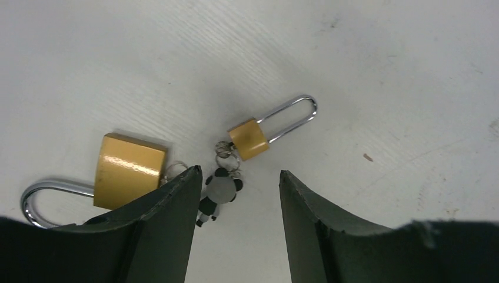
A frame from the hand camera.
Input: To get my fingers lined up with the metal hook at <303, 97>, which way and how far do I move sideways?
A: 2.1 inches to the right B: 2.1 inches to the left
Output: A
Input: How far is the padlock at <252, 144> displaced sideways from the gripper fingers (inches)?
Output: 0.3 inches to the right
Input: Along the approach vector, what's the offset from the TCP to the padlock at <252, 144>?
A: 2.2 inches B: 3.9 inches C: 12.1 inches D: 6.8 inches
Output: A
Input: Advance the TCP 1.5 inches along its approach direction: would it remain short of the metal hook at <303, 97>?
A: Yes B: No
Output: A
